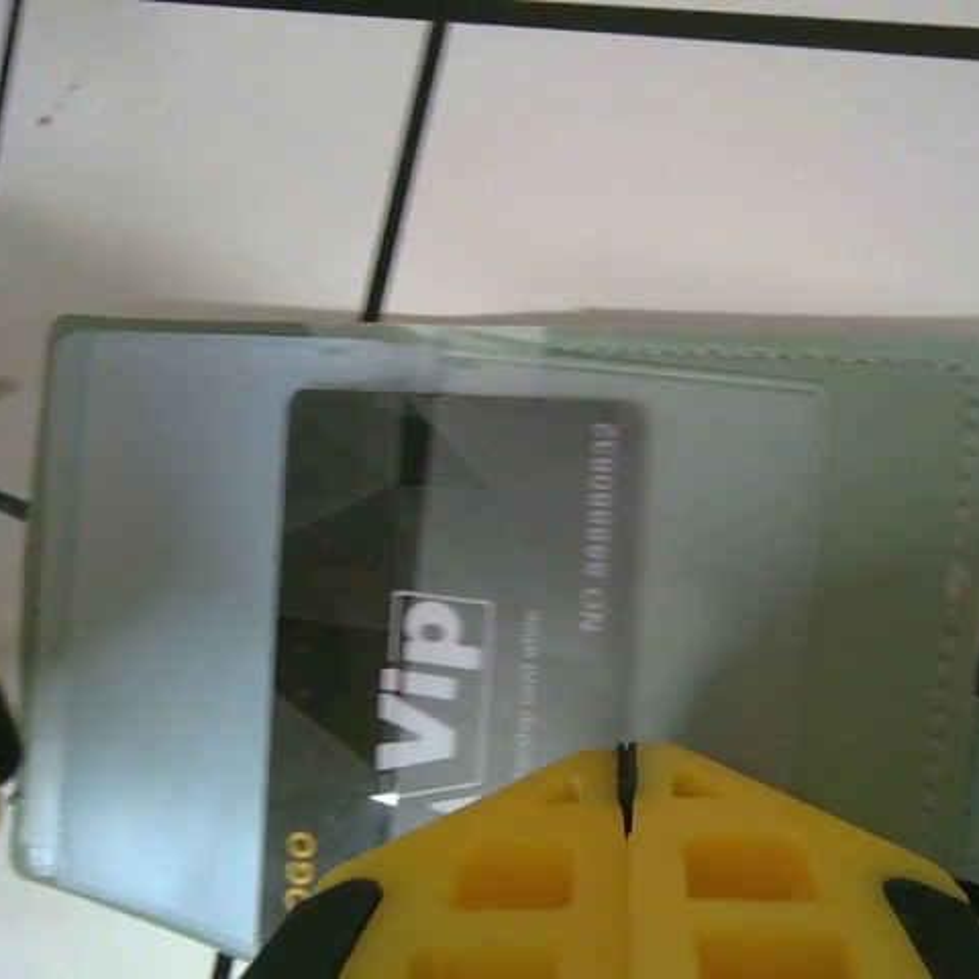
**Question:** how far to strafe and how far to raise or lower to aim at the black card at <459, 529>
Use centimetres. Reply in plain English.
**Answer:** Go 2.3 cm to the left and 1.9 cm up.

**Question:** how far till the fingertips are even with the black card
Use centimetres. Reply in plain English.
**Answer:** Roughly 3.0 cm.

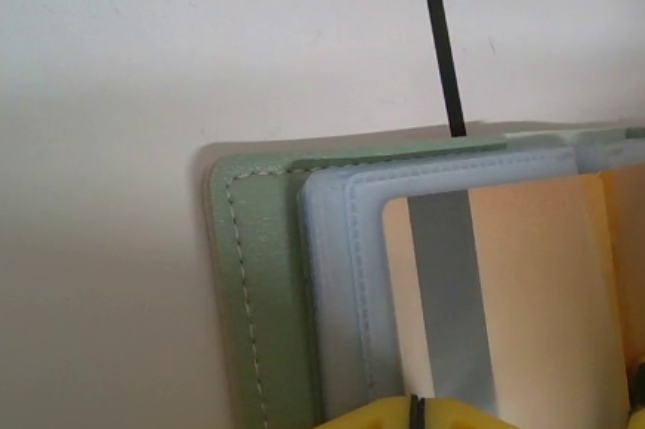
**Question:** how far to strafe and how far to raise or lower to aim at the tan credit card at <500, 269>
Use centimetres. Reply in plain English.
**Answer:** Go 1.6 cm to the right and 1.5 cm up.

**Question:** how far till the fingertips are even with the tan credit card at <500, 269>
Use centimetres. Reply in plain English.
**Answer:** Roughly 2.4 cm.

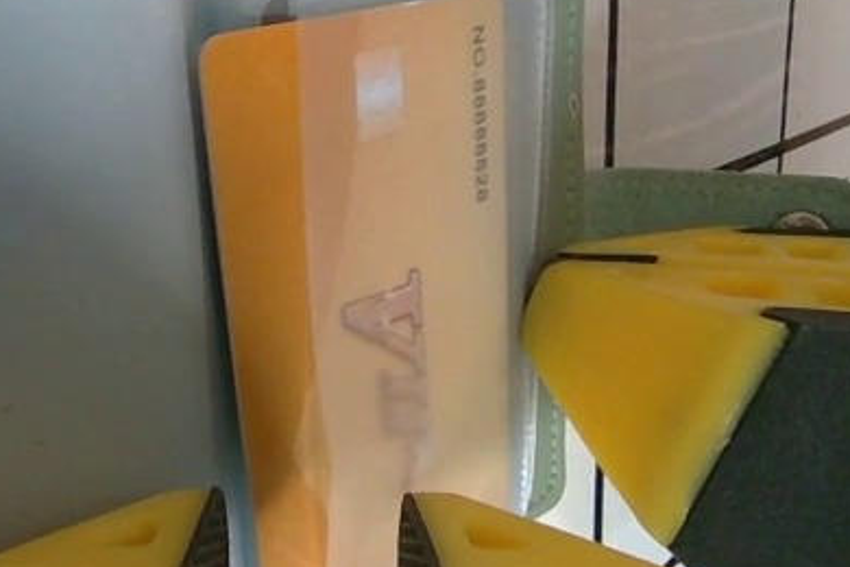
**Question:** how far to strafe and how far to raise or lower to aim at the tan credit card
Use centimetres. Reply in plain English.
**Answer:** Go 0.5 cm to the right and 3.6 cm up.

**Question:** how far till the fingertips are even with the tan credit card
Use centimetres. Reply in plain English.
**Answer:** Roughly 2.8 cm.

